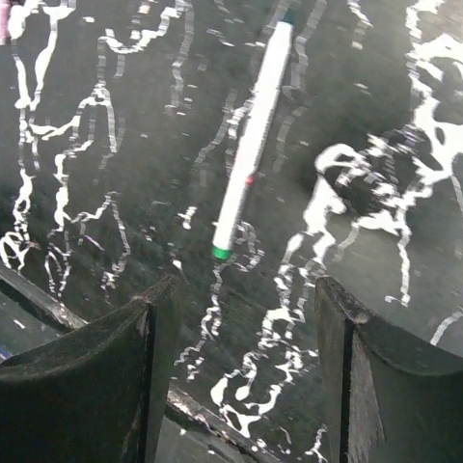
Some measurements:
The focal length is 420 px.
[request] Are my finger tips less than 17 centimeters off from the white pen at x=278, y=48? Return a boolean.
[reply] True
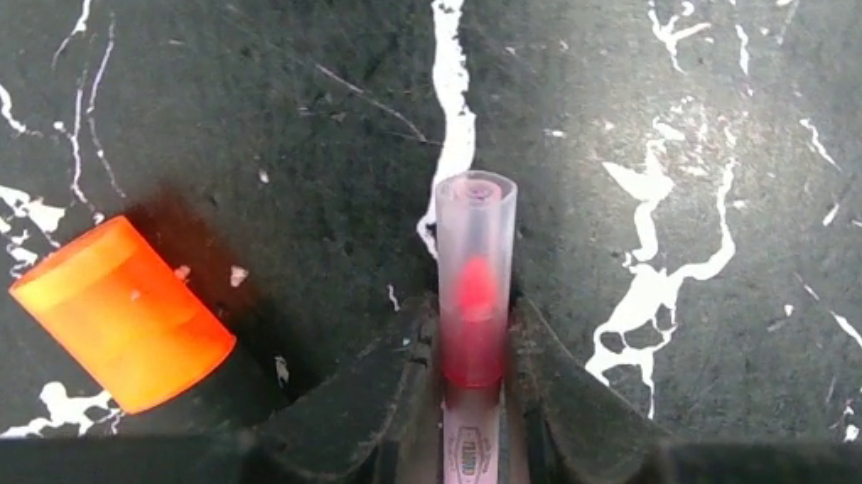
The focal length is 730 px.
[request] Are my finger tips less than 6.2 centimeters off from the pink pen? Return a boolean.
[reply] True
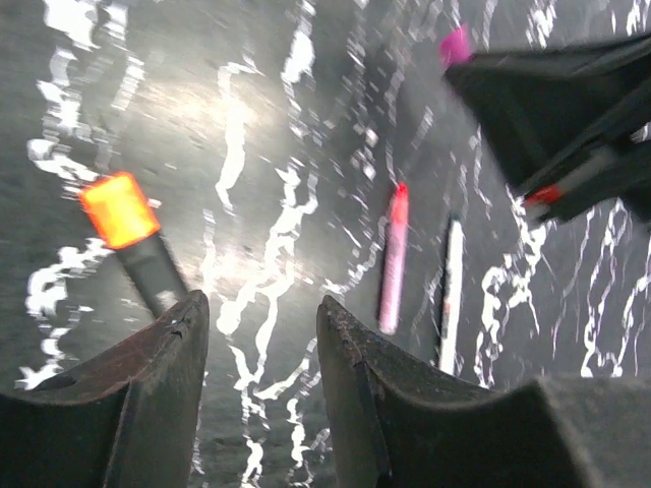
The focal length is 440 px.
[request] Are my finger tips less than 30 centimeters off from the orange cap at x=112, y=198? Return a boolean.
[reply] True
